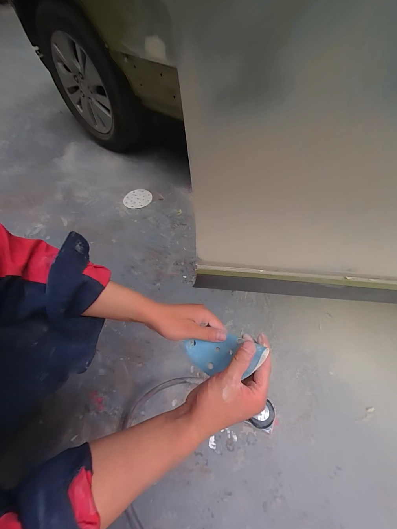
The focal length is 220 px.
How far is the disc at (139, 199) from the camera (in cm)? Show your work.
Endpoints: (123, 203), (152, 195)
True span ≈ 15.6 cm
Apparent span = √((152 − 123)² + (203 − 195)²) = 30 px
Depth = focal length × true span / apparent span = 220 × 15.6 / 30 = 114.4 cm
